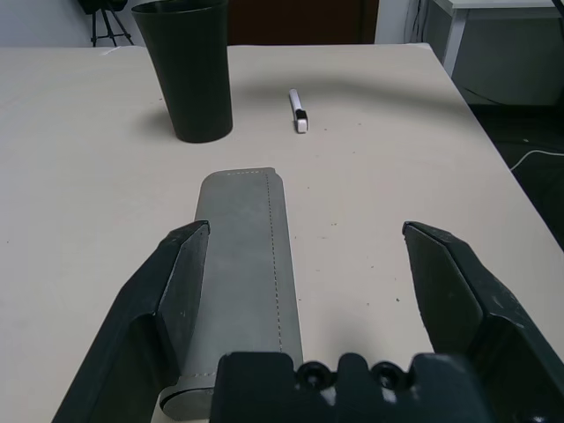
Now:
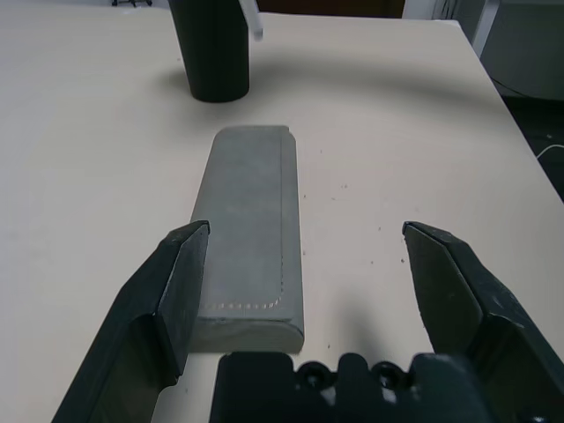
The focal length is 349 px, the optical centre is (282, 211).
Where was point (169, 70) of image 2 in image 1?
[151, 110]
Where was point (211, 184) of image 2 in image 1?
hidden
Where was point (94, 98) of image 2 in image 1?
[77, 144]
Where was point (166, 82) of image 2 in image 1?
[149, 123]
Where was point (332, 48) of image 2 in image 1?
[311, 78]
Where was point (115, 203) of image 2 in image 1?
[103, 256]
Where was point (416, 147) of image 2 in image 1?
[401, 175]
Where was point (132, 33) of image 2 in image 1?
[112, 74]
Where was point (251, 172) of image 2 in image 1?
[240, 217]
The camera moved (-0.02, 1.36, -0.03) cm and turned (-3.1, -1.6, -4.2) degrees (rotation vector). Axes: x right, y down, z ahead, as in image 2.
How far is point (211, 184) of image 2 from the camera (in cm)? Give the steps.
In image 1: hidden, so can't triangulate
Depth ≈ 18.9 cm
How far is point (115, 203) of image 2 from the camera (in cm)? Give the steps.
In image 1: (103, 256)
Lens distortion: small
With the camera's turn undone = (103, 256) rotated by (3.1, 1.6, 4.2) degrees = (114, 224)
Disparity in y = 224 − 203 = 21 px
Pixels from centre = 224 − 211 = 13 px
Depth = (focal length × move down − pixels from centre × move ahead) / disparity = (349 × 1.36 − 13 × (-0.03)) / 21 = (474.64 − (-0.39)) / 21 = 475.03 / 21 = 22.6 cm
